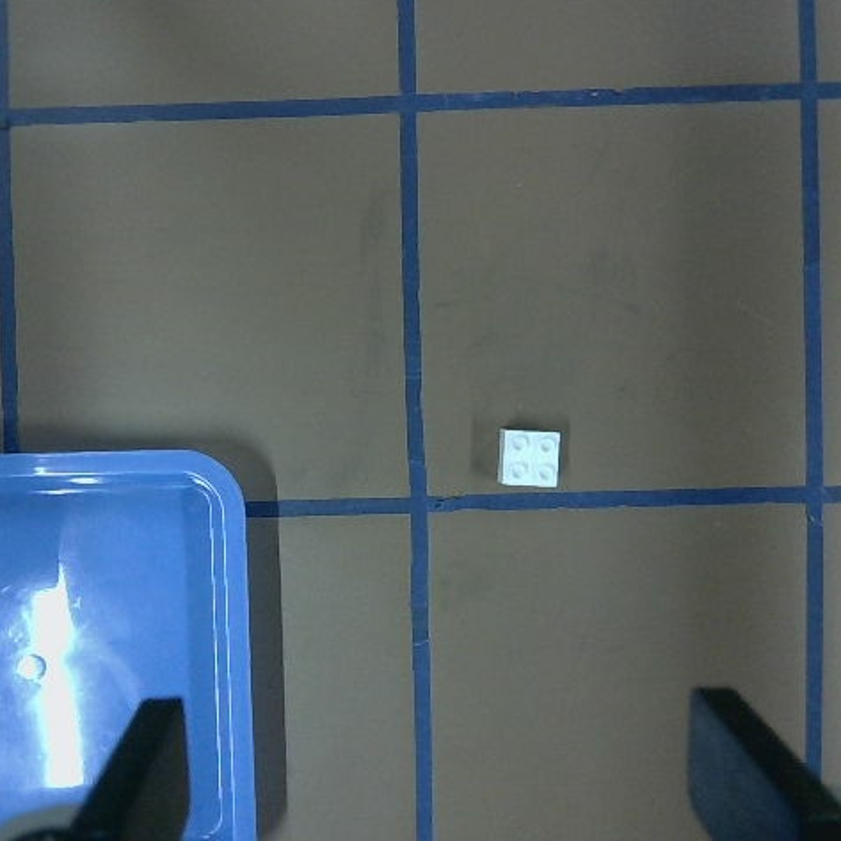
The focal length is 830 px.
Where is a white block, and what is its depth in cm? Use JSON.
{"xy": [528, 454], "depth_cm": 47.7}
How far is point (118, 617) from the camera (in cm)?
50.2
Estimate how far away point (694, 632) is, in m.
0.50
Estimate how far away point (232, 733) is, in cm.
47.3
